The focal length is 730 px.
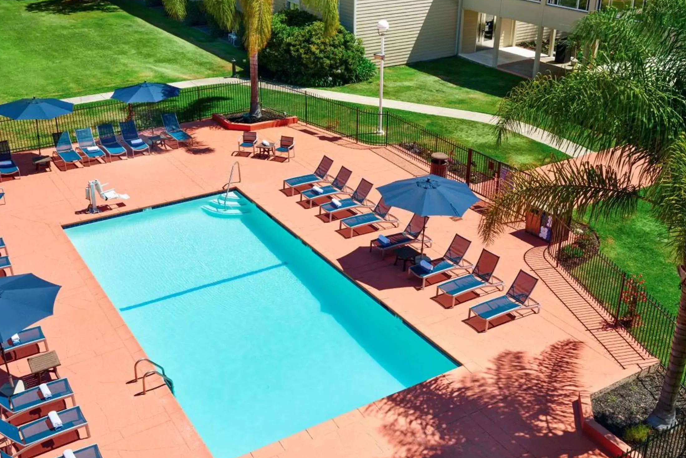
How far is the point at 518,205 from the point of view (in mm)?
11850

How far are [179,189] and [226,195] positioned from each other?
5.18 ft

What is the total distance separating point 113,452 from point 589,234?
12892 millimetres

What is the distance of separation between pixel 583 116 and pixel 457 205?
618 cm

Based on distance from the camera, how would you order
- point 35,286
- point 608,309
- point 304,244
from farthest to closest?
1. point 304,244
2. point 608,309
3. point 35,286

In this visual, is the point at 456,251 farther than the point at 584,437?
Yes

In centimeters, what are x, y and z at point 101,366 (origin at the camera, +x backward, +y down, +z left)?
(-1449, 275, 482)

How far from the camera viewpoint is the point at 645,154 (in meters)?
11.3

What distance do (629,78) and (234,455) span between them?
9.09 meters

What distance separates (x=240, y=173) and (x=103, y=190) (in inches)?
172

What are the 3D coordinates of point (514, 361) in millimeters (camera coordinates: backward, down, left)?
(-14724, 2639, -3413)

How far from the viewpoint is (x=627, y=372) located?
565 inches

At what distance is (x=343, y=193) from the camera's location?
21.8 m

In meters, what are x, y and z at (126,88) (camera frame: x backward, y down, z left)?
(-25.46, -4.96, 7.65)

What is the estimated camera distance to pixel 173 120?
26848mm

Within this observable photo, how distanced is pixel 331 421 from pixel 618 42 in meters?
8.13

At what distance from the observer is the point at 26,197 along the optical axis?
22024 mm

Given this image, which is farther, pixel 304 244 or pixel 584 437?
pixel 304 244

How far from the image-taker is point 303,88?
33700 millimetres

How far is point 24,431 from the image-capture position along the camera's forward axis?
1231 centimetres

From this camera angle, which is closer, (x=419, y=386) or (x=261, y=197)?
(x=419, y=386)

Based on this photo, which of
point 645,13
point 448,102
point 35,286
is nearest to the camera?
point 645,13

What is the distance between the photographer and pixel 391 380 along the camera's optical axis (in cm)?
1496
